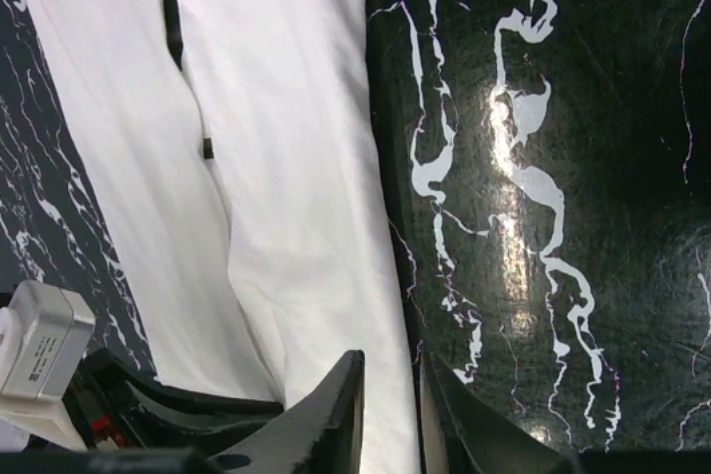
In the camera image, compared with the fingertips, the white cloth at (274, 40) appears higher.
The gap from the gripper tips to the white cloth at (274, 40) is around 15.9 cm.
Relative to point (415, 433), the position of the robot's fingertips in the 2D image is higher.
